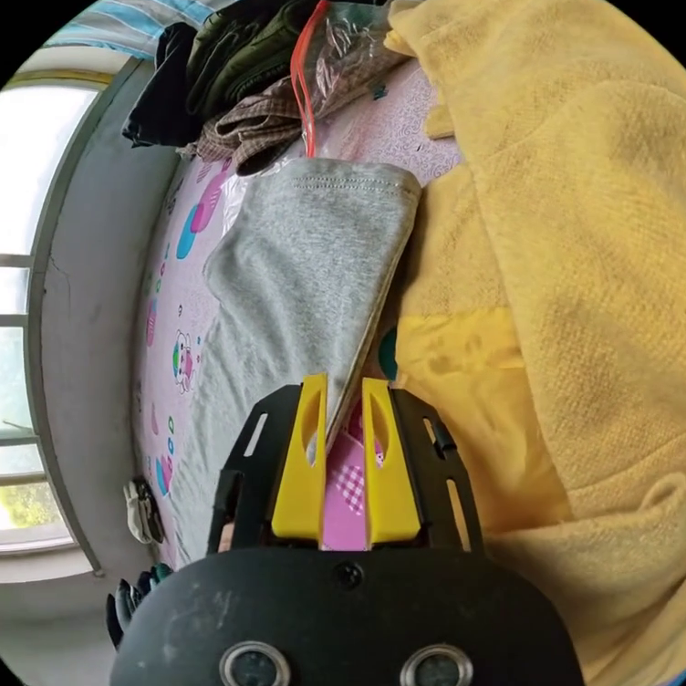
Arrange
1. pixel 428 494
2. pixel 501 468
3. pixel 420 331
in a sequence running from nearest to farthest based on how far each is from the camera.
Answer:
1. pixel 428 494
2. pixel 501 468
3. pixel 420 331

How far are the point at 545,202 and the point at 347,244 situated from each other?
0.143 metres

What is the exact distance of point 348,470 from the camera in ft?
0.722

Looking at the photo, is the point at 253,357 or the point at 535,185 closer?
the point at 535,185

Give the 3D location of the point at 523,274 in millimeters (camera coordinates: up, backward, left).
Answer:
(31, -92, -76)

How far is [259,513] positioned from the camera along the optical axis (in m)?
0.056

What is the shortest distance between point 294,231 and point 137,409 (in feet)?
3.691

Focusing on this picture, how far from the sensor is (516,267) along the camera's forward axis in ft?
0.311

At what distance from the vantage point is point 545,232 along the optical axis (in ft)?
0.267

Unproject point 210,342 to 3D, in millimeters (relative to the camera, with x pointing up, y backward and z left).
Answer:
(5, -370, 206)

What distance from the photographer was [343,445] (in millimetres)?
226

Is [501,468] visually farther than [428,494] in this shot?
Yes

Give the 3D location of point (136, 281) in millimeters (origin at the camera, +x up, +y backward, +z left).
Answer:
(283, -863, 861)

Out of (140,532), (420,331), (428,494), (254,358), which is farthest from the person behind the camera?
(140,532)

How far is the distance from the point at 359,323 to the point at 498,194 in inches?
4.87

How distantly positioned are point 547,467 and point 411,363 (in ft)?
0.333

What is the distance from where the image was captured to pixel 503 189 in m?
0.097

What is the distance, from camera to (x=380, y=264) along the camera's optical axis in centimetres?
18.0

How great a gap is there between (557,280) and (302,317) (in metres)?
0.198

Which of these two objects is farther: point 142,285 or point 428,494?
point 142,285

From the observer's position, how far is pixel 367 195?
0.614 feet

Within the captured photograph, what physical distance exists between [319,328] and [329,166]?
0.479 feet

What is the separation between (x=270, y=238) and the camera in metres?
0.283
